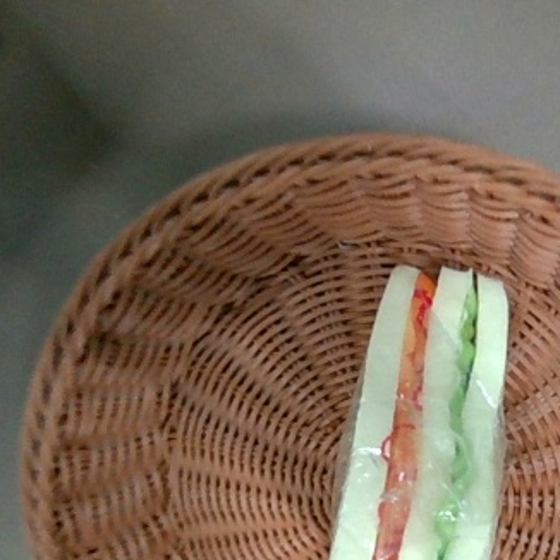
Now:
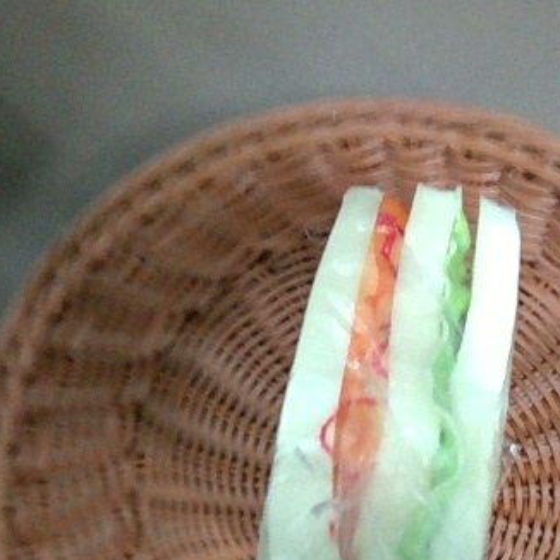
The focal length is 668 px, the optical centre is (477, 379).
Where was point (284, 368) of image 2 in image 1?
[307, 366]
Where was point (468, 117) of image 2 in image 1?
[492, 163]
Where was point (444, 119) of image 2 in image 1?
[470, 162]
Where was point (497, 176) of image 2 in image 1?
[516, 215]
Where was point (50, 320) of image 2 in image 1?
[101, 309]
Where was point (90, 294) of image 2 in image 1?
[138, 287]
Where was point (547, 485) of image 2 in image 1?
[537, 497]
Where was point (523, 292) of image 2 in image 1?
[533, 317]
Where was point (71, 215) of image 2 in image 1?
[126, 204]
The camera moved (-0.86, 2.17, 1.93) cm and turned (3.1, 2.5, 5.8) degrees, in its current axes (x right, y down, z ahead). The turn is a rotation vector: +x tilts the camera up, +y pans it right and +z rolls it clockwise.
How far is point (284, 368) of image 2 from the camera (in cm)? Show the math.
Match in image 1: (307, 366)
Lens distortion: small
Without the rotation = (307, 366) rotated by (-3.1, -2.5, -5.8) degrees = (277, 421)
Disparity in y = 421 - 368 = 53 px
Pixels from centre = 421 - 379 = 42 px
Depth = (focal length * move down - pixels from centre * move ahead) / disparity = (668 * 2.17 - 42 * 1.93) / 53 = (1449.56 - 81.06) / 53 = 1368.5 / 53 = 25.8 cm
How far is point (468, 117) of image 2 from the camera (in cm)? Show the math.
Match in image 1: (492, 163)
Lens distortion: small
Without the rotation = (492, 163) rotated by (-3.1, -2.5, -5.8) degrees = (443, 203)
Disparity in y = 203 - 117 = 86 px
Pixels from centre = 203 - 379 = -176 px
Depth = (focal length * move down - pixels from centre * move ahead) / disparity = (668 * 2.17 - (-176) * 1.93) / 86 = (1449.56 - (-339.68)) / 86 = 1789.24 / 86 = 20.8 cm
